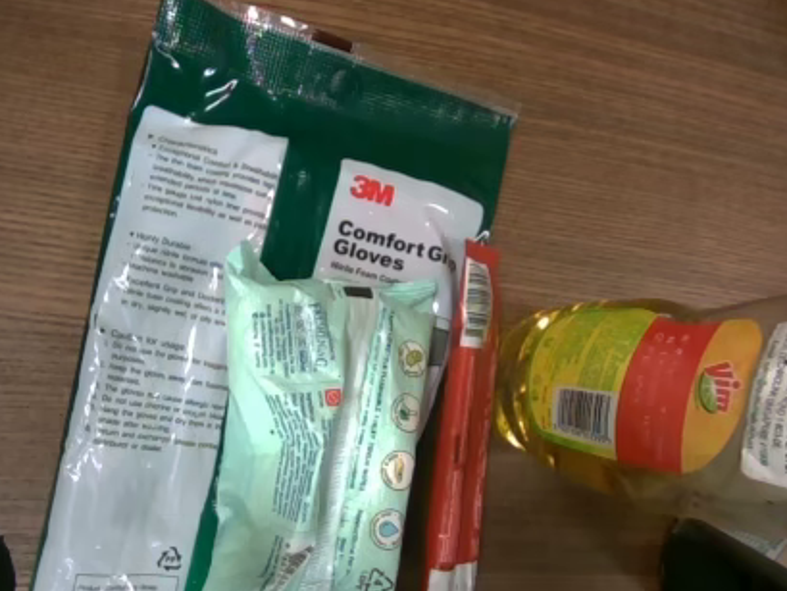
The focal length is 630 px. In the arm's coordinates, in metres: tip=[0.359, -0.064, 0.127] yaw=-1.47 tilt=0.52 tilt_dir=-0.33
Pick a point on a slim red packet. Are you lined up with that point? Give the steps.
Slim red packet: at (455, 453)
Spot straight below the gripper: (260, 448)
Gap right in the picture ~ 0.074 m
Gap up in the picture ~ -0.007 m
Picture right, in the arm's axes = (cos(yaw), sin(yaw)) = (cos(-1.47), sin(-1.47)) = (0.101, -0.995)
Picture up, in the arm's axes = (-sin(yaw), cos(yaw)) = (0.995, 0.101)
Move = gap right * picture right + gap up * picture up = 0.074 * (0.101, -0.995) + (-0.007) * (0.995, 0.101) = (0.001, -0.074) m
Goal = tip + move = (0.359, -0.064) + (0.001, -0.074) = (0.360, -0.138) m
Distance to move = sqrt(0.001**2 + (-0.074)**2) = 0.074 m
Lined up (within 0.02 m)? 0.074 >= 0.02, so no
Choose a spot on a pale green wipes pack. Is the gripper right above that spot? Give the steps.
Pale green wipes pack: at (320, 453)
Spot straight below the gripper: (260, 448)
Gap right in the picture ~ 0.017 m
Gap up in the picture ~ -0.001 m
Picture right, in the arm's axes = (cos(yaw), sin(yaw)) = (cos(-1.47), sin(-1.47)) = (0.101, -0.995)
Picture up, in the arm's axes = (-sin(yaw), cos(yaw)) = (0.995, 0.101)
Move = gap right * picture right + gap up * picture up = 0.017 * (0.101, -0.995) + (-0.001) * (0.995, 0.101) = (0.001, -0.017) m
Goal = tip + move = (0.359, -0.064) + (0.001, -0.017) = (0.360, -0.081) m
Distance to move = sqrt(0.001**2 + (-0.017)**2) = 0.017 m
Lined up (within 0.02 m)? 0.017 < 0.02, so yes
